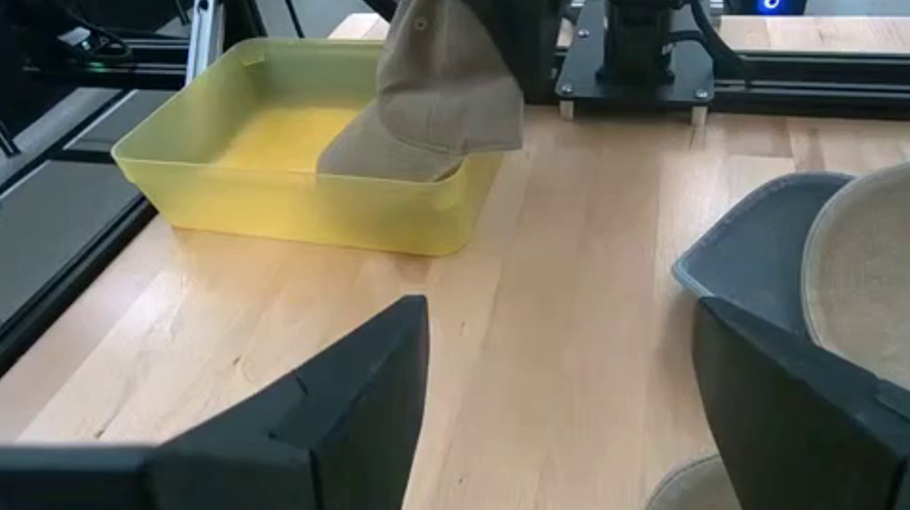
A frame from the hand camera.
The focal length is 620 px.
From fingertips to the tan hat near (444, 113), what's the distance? Around 26.6 cm.
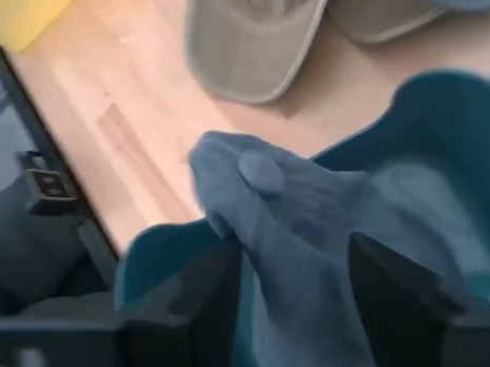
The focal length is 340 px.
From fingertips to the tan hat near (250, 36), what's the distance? Around 30.6 cm.
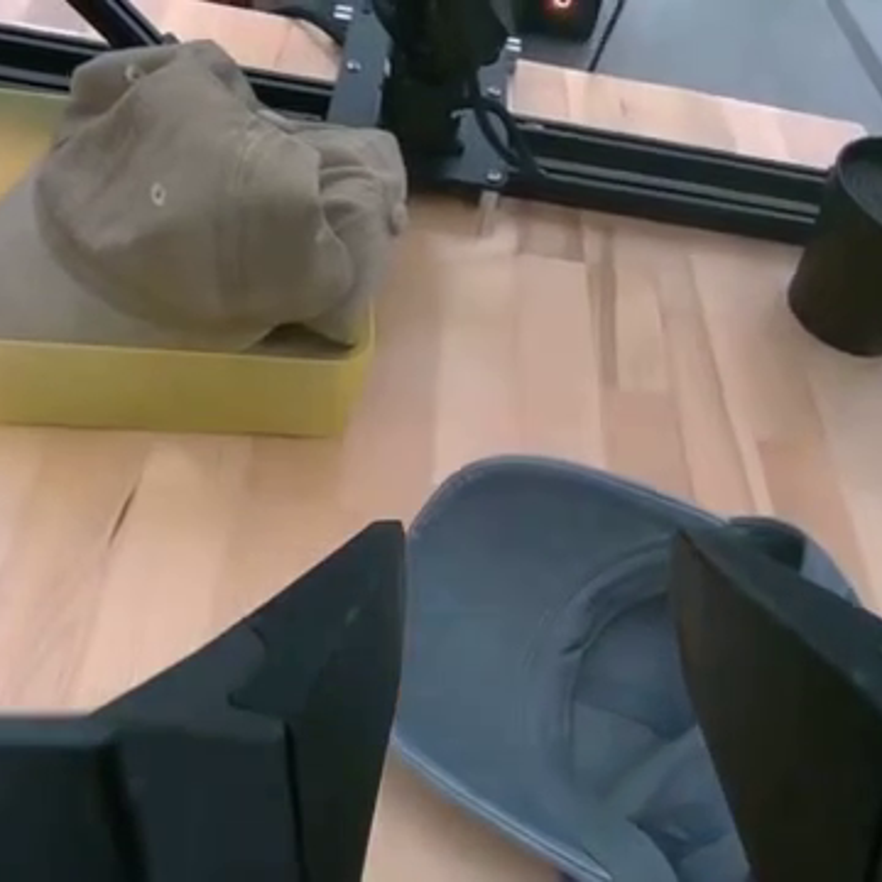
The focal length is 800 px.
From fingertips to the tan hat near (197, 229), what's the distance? Around 27.1 cm.
